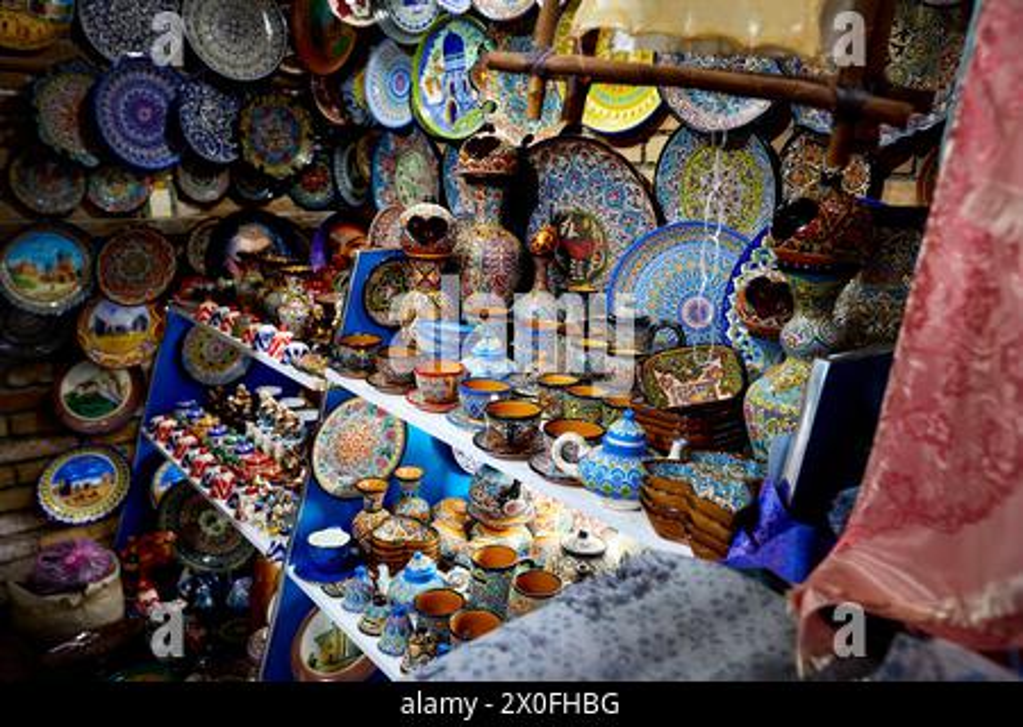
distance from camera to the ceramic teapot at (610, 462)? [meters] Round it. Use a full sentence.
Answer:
The ceramic teapot at (610, 462) has a depth from the camera of 1.53 m.
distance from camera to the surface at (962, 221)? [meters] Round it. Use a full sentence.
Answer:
The surface at (962, 221) has a depth from the camera of 1.03 m.
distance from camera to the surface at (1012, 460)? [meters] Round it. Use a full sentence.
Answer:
The surface at (1012, 460) has a depth from the camera of 1.03 m.
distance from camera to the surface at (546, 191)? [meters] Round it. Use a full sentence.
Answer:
The surface at (546, 191) has a depth from the camera of 2.10 m.
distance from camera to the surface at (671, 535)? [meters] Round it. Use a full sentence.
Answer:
The surface at (671, 535) has a depth from the camera of 1.44 m.
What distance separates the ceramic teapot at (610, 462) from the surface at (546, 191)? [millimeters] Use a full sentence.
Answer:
In the real scene, the ceramic teapot at (610, 462) and the surface at (546, 191) are separated by 766 mm, point to point.
